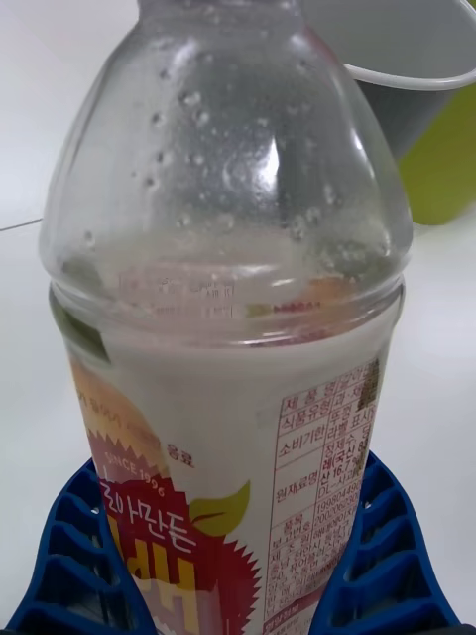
relative depth the surface at column 444, row 385 wrt the surface at column 445, row 493: 55mm
sensor-to-surface at column 24, row 253 distance: 352mm
the surface at column 38, row 534 depth: 257mm
camera-to-surface at column 437, row 530 distance: 315mm
the surface at column 451, row 585 to the surface at column 387, row 42 straight line: 432mm
